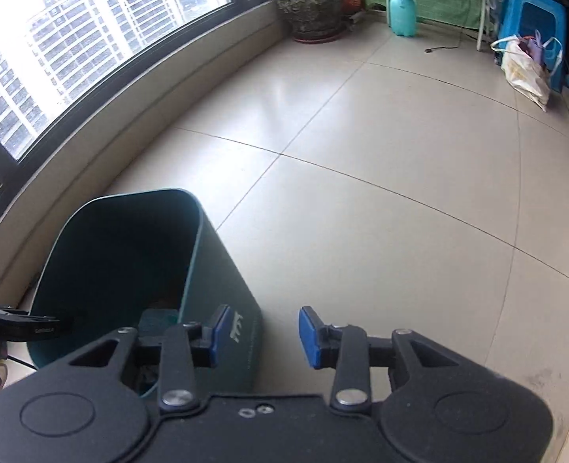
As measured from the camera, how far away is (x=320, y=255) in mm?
554

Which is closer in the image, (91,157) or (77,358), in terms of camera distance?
(77,358)

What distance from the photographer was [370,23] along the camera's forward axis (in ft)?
4.163

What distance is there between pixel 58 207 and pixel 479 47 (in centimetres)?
195.5

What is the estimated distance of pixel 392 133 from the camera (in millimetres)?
716

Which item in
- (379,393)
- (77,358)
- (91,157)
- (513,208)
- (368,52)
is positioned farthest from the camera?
(368,52)

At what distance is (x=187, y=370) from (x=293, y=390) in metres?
0.427

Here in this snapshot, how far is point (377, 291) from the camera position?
49.7 centimetres

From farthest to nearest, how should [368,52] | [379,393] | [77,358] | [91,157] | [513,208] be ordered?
[368,52] → [91,157] → [513,208] → [379,393] → [77,358]

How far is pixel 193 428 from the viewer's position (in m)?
0.045

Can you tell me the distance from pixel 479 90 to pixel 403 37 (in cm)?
54.3

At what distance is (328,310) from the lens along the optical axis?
494 mm

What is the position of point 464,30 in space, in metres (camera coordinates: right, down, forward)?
(1.048, -1.152, 1.138)

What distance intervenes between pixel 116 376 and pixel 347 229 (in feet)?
1.792

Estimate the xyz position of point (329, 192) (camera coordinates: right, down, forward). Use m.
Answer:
(0.099, -0.085, 0.633)

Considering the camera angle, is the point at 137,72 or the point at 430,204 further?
the point at 137,72

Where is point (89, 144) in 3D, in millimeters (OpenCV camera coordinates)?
(-601, -278, 739)

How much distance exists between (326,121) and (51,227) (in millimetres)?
896

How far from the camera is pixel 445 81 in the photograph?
85.5 centimetres

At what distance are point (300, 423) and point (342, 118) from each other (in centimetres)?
82.7

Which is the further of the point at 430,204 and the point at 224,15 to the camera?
the point at 224,15

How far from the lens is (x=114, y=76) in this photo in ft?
2.487

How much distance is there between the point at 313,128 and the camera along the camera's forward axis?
0.769 m
